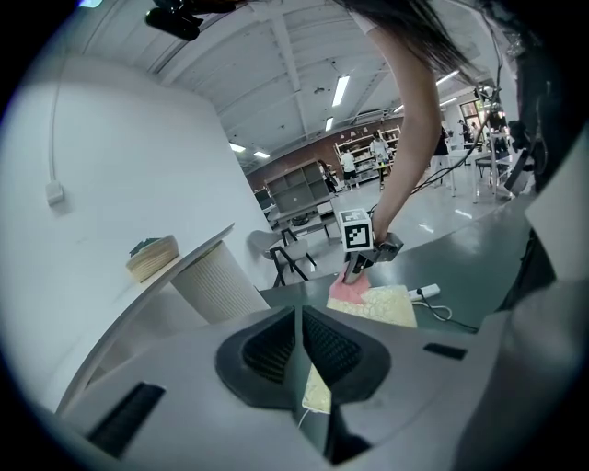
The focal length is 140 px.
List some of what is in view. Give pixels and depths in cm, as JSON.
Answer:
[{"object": "cloth", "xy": [348, 287], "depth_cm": 36.7}, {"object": "seat", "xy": [389, 304], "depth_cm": 32.5}]

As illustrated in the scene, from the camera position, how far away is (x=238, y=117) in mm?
2223

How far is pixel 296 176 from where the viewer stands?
82.19 inches

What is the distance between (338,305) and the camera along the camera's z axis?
1.282ft

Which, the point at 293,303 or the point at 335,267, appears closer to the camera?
the point at 293,303

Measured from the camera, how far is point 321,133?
4.689m

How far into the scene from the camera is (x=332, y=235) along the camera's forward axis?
2.376 metres

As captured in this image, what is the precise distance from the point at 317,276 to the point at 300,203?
4.040 feet

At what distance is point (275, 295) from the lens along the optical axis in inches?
47.01

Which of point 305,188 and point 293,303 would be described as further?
point 305,188

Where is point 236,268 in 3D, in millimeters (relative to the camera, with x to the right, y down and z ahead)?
(-268, 142, 585)

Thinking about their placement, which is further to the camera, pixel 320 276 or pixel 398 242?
pixel 320 276

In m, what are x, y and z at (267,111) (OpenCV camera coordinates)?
(-0.661, -2.896, 2.538)

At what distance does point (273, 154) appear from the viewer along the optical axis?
5.038 metres

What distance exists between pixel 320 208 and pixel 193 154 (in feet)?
5.468

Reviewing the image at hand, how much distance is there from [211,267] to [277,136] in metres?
4.953

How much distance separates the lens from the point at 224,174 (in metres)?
1.426

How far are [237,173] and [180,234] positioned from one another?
4.160 feet
